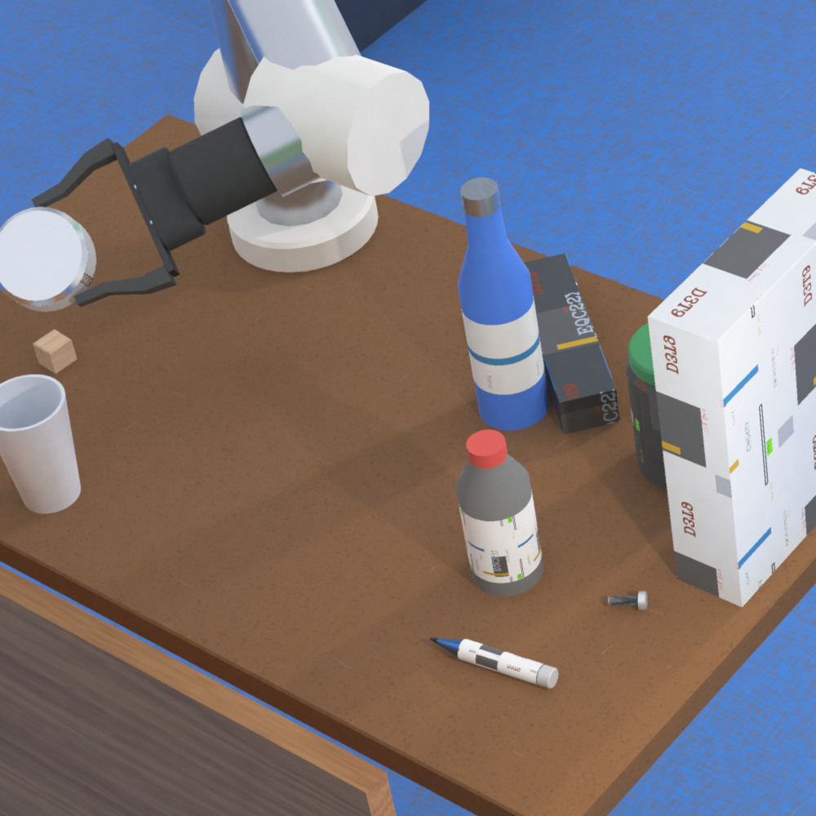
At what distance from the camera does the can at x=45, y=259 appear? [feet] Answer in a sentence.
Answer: The can at x=45, y=259 is at a depth of 7.2ft.
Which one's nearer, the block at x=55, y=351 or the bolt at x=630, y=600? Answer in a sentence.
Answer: Between the bolt at x=630, y=600 and the block at x=55, y=351, the nearer to the camera turns out to be the bolt.
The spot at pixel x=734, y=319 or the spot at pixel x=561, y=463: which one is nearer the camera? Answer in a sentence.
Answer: Looking at the spot at pixel x=734, y=319 and the spot at pixel x=561, y=463, what sits nearer the lens is the spot at pixel x=734, y=319.
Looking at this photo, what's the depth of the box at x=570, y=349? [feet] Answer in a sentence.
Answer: Looking through the camera, the box at x=570, y=349 is about 7.3ft away.
